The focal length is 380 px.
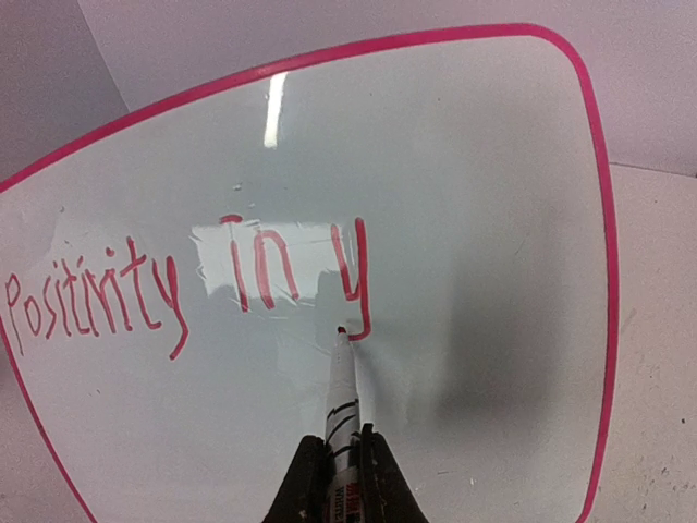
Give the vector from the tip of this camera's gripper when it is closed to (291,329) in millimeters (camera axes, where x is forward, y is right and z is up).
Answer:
(55, -22, 24)

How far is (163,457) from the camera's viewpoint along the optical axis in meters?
0.17

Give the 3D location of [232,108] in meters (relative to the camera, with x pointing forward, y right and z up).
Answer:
(0.134, -0.042, 0.060)

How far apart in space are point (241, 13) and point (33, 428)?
0.61 metres

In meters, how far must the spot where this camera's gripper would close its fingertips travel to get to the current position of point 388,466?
0.02

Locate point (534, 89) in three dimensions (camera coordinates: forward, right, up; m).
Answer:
(0.117, 0.072, 0.064)

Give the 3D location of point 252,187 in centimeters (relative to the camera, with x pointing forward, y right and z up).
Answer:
(14.0, -3.4, 2.9)

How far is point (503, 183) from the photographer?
0.414 feet

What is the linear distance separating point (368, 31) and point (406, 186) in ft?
1.47

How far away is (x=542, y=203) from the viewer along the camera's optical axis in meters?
0.12

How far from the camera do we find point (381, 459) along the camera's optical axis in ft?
0.26

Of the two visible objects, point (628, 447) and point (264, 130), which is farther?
point (628, 447)

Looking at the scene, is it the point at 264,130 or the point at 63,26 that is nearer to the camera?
the point at 264,130

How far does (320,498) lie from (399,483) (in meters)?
0.02

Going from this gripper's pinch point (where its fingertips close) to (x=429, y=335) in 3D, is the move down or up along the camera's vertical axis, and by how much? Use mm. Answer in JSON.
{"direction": "up", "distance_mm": 23}

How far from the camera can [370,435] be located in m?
0.09

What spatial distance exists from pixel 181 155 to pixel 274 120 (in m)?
0.04

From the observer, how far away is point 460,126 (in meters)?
0.12

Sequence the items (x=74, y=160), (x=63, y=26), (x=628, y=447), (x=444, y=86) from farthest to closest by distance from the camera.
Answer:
(x=63, y=26) > (x=628, y=447) > (x=74, y=160) > (x=444, y=86)

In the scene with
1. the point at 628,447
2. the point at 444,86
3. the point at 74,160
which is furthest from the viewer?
the point at 628,447

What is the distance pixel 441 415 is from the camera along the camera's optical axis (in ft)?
0.47

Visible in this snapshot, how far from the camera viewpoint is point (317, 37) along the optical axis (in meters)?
0.50

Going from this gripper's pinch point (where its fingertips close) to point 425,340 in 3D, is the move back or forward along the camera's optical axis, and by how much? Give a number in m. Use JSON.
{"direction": "forward", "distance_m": 0.047}

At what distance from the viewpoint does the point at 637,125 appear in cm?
38.8

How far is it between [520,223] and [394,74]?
0.234 feet

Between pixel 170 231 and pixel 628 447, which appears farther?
pixel 628 447

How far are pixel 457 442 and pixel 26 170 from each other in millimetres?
259
